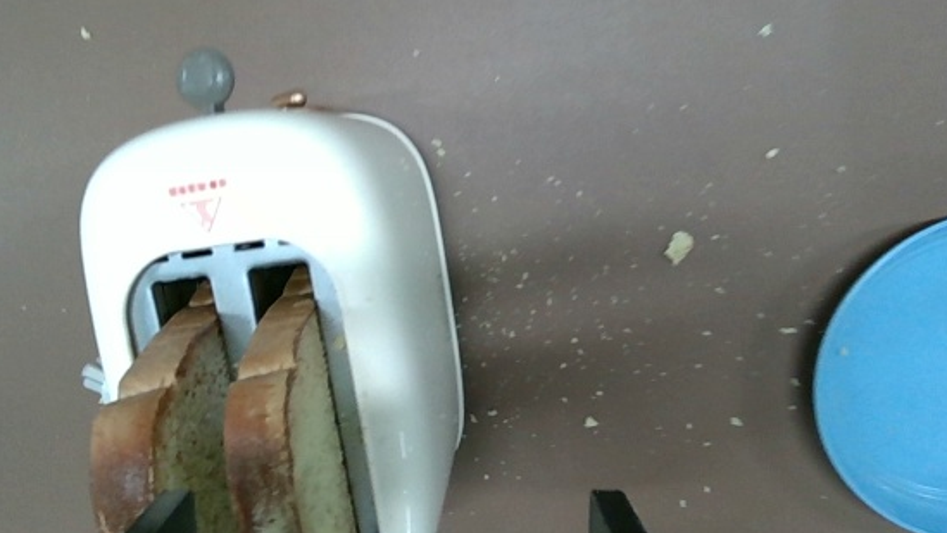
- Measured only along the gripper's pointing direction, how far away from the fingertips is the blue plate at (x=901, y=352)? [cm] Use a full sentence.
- The forward offset of the blue plate at (x=901, y=352) from the gripper's fingertips along the approach axis is 22.6 cm.
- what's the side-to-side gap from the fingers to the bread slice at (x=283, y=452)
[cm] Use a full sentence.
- The lateral move that lines the hand up with the bread slice at (x=283, y=452) is 3.5 cm to the left.
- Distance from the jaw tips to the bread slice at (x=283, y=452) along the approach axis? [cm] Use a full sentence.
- The approach depth from the fingertips to the bread slice at (x=283, y=452) is about 3.2 cm.
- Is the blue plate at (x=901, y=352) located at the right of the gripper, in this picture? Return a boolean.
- true
